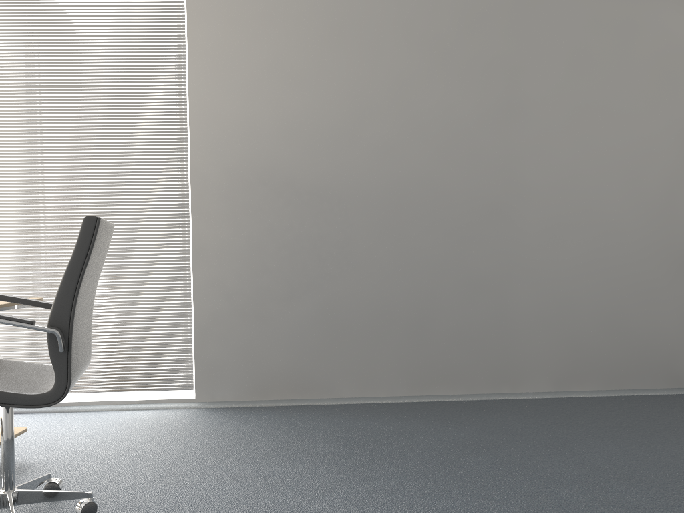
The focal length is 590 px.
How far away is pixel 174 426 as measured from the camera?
124 inches

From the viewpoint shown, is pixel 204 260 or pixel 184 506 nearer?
pixel 184 506

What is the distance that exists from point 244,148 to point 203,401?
1.53 metres

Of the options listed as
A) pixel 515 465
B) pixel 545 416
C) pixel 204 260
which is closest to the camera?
pixel 515 465

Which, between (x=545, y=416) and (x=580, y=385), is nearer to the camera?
(x=545, y=416)

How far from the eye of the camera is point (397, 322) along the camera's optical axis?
358cm

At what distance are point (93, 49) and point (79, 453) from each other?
7.62 ft

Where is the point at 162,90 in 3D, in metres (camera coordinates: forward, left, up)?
(3.58, 1.08, 1.00)

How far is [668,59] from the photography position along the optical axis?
143 inches

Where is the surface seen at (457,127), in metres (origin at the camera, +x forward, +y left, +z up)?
(3.58, -0.70, 0.78)

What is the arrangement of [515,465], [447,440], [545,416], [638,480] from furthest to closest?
[545,416], [447,440], [515,465], [638,480]

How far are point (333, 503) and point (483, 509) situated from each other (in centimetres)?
53

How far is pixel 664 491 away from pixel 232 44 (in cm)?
312

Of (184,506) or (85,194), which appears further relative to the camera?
(85,194)

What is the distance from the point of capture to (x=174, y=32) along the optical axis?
357 cm

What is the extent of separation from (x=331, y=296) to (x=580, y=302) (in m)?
1.52

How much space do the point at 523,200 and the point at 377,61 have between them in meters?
1.22

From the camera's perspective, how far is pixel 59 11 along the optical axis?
11.7 ft

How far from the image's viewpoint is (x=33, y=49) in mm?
3545

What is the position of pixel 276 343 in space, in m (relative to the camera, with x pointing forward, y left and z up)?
(3.55, 0.39, -0.52)

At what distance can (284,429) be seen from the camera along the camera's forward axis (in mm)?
3067

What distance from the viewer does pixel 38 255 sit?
11.7 feet

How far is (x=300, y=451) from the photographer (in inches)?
107
